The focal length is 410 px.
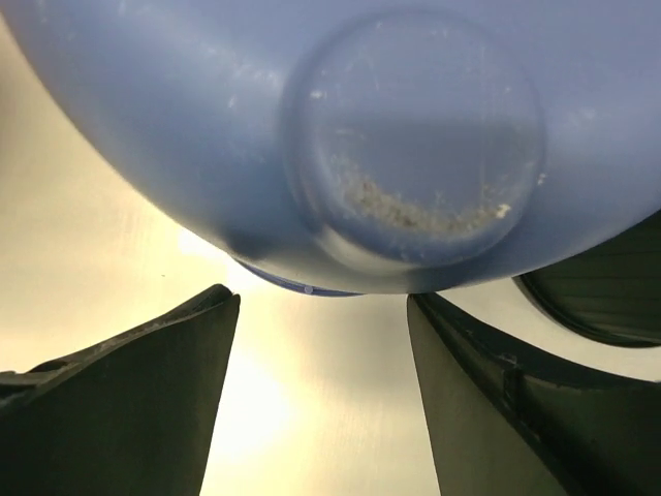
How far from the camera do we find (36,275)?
0.310m

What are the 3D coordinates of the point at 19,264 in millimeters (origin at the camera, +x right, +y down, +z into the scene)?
(-240, 14, 309)

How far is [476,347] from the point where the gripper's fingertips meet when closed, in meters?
0.069

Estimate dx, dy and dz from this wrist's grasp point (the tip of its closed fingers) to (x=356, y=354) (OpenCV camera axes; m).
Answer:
(0.023, 0.070, 0.184)

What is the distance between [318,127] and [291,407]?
302 millimetres

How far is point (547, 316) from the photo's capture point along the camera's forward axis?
348 mm

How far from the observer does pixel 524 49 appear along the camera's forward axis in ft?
0.208

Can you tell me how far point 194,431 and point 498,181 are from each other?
96 millimetres

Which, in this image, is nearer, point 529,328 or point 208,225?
point 208,225

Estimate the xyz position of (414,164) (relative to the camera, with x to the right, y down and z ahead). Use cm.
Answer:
(1.3, -1.3, 6.6)

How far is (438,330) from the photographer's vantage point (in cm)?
11.4

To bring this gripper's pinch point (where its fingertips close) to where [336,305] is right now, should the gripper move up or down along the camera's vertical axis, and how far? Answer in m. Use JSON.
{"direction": "down", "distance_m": 0.030}

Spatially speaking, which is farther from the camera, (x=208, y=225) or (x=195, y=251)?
(x=195, y=251)

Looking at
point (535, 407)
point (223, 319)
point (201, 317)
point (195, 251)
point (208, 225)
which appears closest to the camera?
point (535, 407)

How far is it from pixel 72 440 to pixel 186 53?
0.200 feet

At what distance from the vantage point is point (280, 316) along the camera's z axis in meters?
0.327

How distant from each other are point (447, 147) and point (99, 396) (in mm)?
66

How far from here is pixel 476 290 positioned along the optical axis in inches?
13.60

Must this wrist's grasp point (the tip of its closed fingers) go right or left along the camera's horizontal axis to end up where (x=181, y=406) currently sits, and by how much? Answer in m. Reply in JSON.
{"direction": "left", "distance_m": 0.033}

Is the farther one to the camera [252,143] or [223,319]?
[223,319]

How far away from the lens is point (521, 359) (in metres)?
0.084

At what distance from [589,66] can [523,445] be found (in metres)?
0.062

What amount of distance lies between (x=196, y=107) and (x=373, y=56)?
0.099ft

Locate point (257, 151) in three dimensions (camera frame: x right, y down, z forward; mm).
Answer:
(-13, -16, 71)

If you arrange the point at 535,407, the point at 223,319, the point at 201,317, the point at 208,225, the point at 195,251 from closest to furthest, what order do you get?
the point at 535,407
the point at 208,225
the point at 201,317
the point at 223,319
the point at 195,251

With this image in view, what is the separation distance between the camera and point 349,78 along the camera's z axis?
2.50 inches

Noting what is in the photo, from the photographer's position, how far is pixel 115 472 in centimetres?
7.1
